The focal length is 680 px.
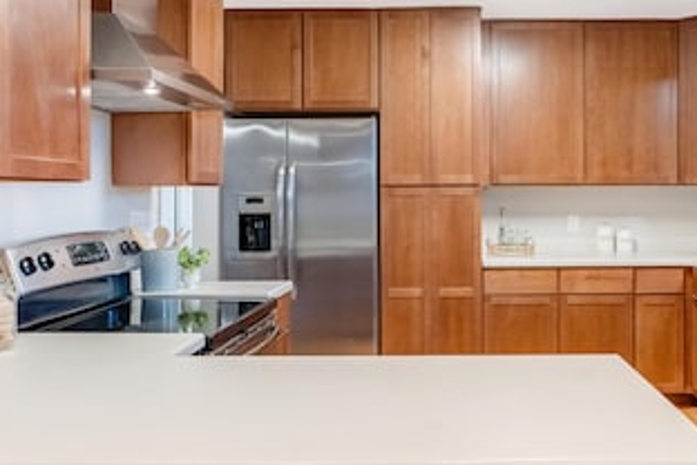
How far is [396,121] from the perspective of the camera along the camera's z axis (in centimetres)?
385

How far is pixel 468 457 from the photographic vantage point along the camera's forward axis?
1.00 meters

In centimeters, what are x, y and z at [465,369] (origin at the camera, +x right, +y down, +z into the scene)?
(26, 29, 146)

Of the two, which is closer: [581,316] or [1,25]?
[1,25]

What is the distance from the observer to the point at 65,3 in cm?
189

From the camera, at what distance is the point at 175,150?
2.82 metres

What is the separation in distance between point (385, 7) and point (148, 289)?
199cm

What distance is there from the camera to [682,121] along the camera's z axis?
378 centimetres

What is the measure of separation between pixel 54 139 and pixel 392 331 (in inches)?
92.9

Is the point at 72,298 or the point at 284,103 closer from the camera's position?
the point at 72,298

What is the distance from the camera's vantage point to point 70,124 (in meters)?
1.94

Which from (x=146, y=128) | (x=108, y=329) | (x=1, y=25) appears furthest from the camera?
(x=146, y=128)

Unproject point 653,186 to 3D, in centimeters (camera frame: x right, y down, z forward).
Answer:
(196, -29, 409)

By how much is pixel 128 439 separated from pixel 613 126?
3.45 m

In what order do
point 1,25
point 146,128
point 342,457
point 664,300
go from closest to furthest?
point 342,457 < point 1,25 < point 146,128 < point 664,300

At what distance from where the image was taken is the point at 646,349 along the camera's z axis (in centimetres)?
366

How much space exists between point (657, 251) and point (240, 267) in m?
2.56

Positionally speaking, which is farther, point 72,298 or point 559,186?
point 559,186

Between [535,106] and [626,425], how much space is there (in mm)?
3157

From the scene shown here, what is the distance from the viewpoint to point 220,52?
3014 mm

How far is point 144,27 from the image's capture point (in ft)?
7.78

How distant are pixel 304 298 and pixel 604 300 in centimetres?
167

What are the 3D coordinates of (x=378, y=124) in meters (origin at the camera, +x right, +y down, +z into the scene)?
(0.19, -0.62, 3.88)
